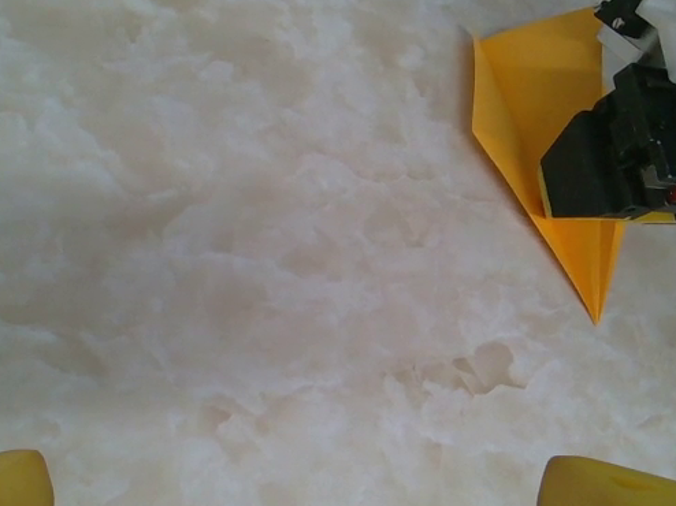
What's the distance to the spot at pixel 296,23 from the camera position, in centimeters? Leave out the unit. 33.6
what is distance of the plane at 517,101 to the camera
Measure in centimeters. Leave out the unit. 36.9
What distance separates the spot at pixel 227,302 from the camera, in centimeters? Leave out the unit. 25.0
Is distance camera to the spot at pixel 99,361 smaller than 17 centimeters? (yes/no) No
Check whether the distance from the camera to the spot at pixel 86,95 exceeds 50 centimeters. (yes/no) No
